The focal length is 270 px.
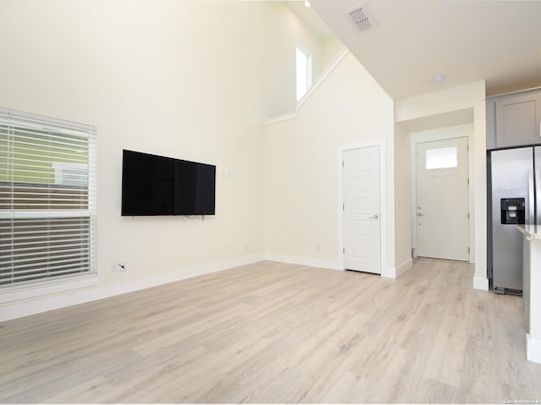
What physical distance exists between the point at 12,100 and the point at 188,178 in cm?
203

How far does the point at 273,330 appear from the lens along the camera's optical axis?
234 centimetres

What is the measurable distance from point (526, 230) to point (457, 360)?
43.7 inches

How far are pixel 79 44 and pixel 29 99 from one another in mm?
865

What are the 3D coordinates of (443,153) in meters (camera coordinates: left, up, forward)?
(-3.61, 1.01, 5.35)

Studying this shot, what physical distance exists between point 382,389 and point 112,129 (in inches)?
152

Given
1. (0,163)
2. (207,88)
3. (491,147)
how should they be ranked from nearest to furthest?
(0,163) < (491,147) < (207,88)

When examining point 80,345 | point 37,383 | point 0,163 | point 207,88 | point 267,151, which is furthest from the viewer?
point 267,151

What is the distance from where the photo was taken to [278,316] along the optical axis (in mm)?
2649

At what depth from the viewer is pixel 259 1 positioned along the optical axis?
18.5 ft

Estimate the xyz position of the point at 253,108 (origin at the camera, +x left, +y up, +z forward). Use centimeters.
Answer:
(34, 194, 549)

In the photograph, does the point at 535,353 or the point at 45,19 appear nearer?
the point at 535,353

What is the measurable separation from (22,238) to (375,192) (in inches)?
177

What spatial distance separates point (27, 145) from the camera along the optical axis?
288 centimetres

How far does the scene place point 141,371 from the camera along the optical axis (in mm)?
1806

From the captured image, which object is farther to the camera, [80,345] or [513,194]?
[513,194]

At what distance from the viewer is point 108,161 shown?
342 cm

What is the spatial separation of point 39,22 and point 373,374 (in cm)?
447

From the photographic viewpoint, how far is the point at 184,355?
78.3 inches

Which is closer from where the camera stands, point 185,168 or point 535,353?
point 535,353

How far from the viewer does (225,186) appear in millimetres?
4930

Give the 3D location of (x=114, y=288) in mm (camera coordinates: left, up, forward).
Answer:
(1954, -1077, 3433)

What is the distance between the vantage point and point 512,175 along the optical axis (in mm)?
3186
